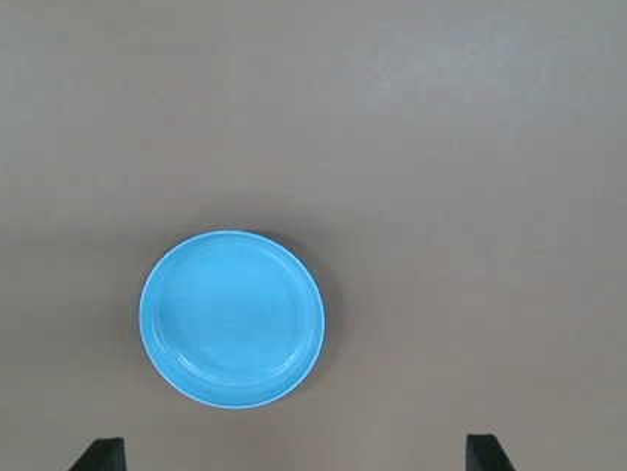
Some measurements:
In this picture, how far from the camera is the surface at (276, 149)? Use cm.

60.9 cm

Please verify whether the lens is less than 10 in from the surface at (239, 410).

No

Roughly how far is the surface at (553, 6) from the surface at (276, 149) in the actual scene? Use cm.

31.4 cm

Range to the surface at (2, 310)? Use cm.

65.9 cm

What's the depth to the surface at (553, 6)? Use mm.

565 mm

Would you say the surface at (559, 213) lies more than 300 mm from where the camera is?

Yes

